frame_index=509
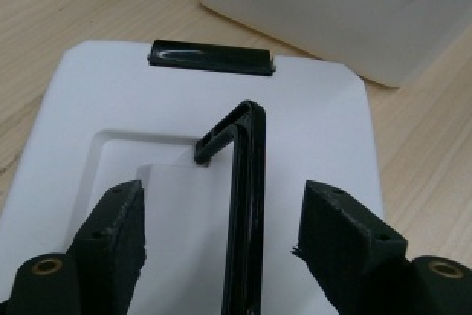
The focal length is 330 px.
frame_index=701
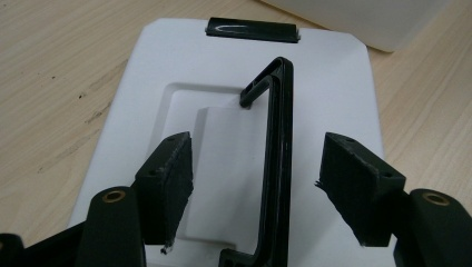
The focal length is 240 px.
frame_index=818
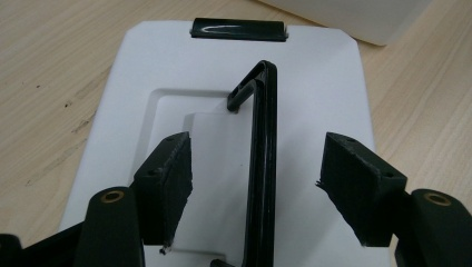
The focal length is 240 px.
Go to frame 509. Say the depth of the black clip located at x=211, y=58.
184 millimeters.
